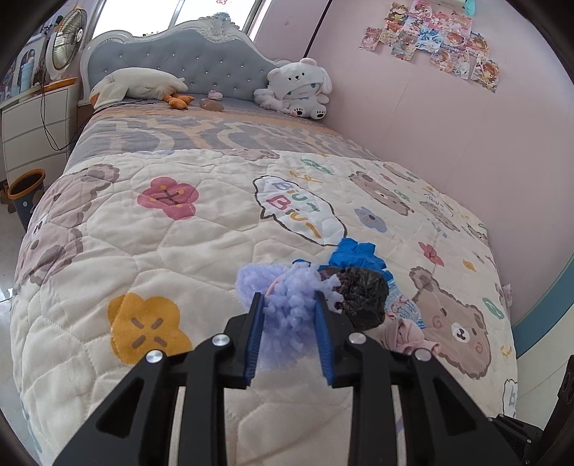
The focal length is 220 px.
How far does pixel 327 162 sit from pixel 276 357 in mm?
662

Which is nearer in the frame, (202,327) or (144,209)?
(202,327)

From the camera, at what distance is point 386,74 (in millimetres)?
1267

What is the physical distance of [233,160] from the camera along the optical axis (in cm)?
41.6

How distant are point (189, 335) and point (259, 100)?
6.502 feet

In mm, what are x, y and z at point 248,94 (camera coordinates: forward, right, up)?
(1609, -340, 1327)

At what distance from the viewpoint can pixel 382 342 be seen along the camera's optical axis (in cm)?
20.3

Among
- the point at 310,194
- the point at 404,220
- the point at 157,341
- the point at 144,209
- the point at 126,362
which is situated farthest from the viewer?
the point at 404,220

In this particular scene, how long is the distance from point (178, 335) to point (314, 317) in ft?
0.327

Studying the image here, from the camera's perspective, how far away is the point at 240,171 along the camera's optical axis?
38.6 centimetres

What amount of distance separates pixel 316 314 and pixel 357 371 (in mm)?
45

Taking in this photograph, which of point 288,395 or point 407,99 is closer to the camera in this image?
point 288,395

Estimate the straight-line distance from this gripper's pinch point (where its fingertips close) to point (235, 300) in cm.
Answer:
7.1

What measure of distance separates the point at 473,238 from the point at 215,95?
1.867 metres

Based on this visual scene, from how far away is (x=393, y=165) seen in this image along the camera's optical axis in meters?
1.338

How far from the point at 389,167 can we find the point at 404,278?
42.83 inches

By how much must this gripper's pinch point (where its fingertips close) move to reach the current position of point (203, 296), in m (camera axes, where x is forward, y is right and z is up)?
(0.041, -0.069, -0.009)

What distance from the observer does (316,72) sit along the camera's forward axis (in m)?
1.466

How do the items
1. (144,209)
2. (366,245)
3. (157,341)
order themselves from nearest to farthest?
(157,341) → (144,209) → (366,245)

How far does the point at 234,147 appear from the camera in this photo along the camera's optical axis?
0.572 m

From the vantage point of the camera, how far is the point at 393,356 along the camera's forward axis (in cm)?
7.2

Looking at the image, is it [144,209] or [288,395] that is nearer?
[288,395]

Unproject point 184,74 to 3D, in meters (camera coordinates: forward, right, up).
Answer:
(1.149, -0.769, 1.275)

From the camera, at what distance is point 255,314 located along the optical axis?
10.1 cm

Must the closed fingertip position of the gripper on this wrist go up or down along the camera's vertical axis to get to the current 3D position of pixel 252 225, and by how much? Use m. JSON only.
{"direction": "up", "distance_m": 0.058}

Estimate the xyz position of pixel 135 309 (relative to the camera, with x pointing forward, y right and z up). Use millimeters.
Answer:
(132, -114, -49)

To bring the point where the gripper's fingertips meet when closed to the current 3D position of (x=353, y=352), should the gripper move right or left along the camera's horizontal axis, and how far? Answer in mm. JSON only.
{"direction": "right", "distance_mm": 25}
